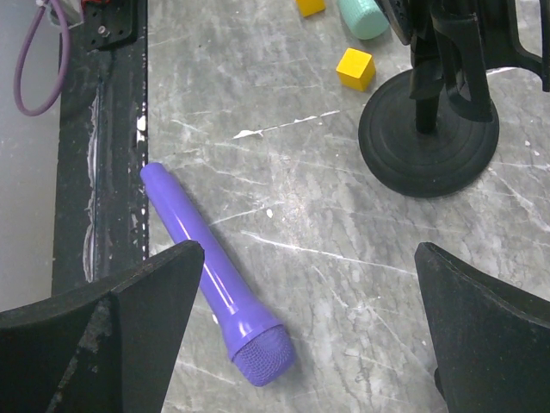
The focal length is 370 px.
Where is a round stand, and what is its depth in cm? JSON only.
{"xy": [426, 165], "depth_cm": 30.6}
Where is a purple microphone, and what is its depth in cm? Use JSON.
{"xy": [261, 352], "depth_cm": 27.7}
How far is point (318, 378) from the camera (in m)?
0.305
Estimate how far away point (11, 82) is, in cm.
48.5
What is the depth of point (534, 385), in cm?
6.7
